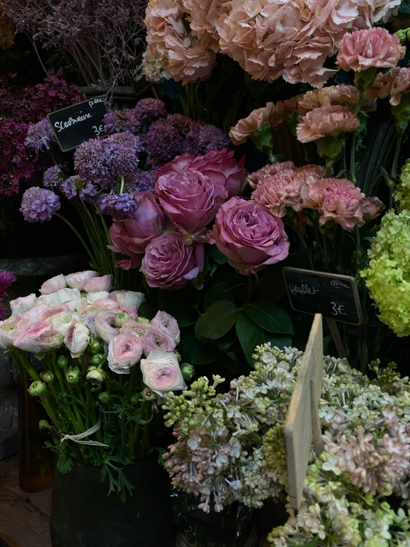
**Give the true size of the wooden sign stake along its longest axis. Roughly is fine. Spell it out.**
One hundred sixty millimetres

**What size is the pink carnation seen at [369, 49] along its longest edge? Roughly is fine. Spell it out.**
Sixty-eight millimetres

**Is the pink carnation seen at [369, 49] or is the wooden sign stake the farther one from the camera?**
The pink carnation

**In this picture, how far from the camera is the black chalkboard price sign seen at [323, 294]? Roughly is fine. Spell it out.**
Seven hundred seventy-eight millimetres

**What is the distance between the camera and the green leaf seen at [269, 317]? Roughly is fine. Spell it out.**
Eight hundred eighteen millimetres

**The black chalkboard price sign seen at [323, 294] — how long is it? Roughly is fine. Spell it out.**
Ninety-two millimetres

